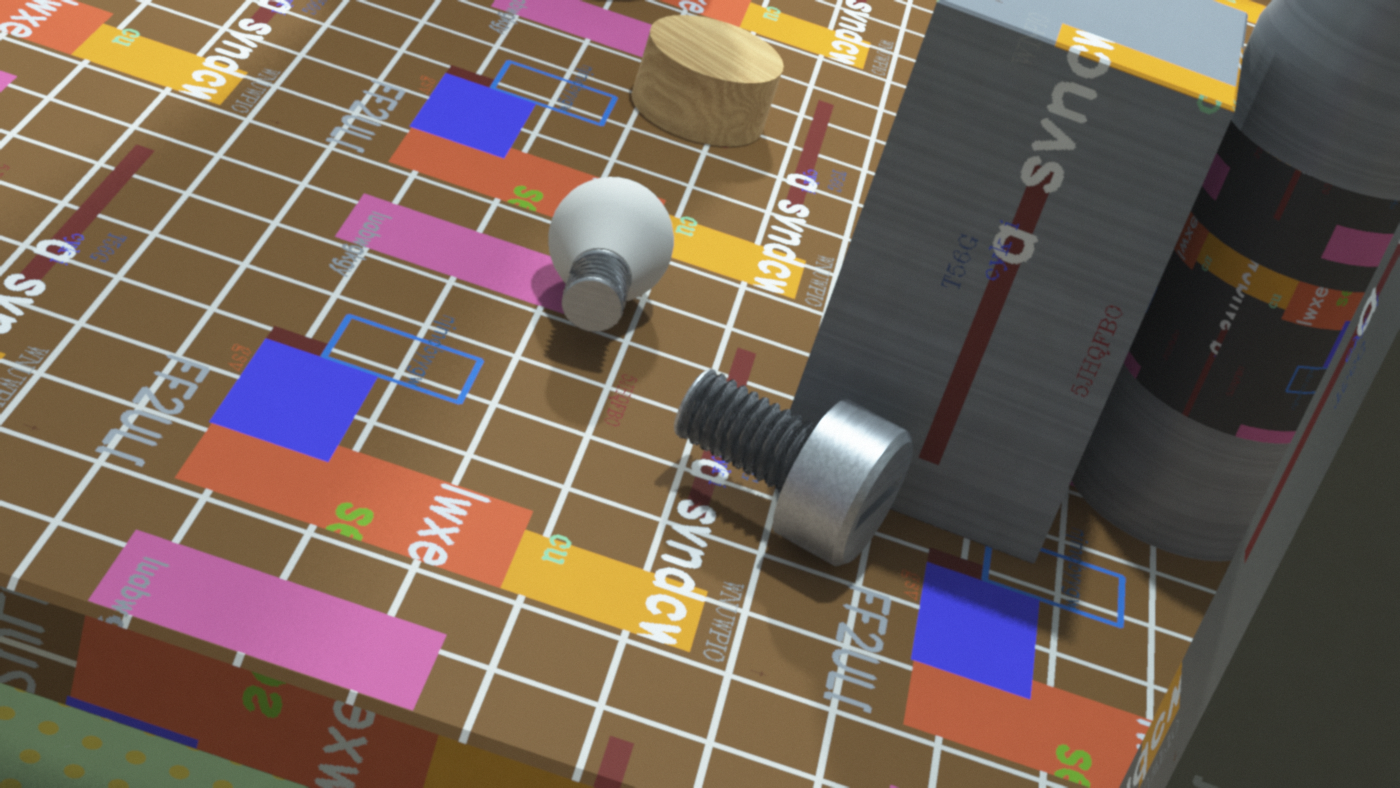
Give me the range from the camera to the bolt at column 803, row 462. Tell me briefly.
I'd estimate 23.3 inches.
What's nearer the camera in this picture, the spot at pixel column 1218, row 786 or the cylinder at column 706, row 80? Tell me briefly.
The closer one is the spot at pixel column 1218, row 786.
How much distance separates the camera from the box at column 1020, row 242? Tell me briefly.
I'd say 23.4 inches.
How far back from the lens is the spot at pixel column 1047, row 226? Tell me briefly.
Around 23.3 inches.
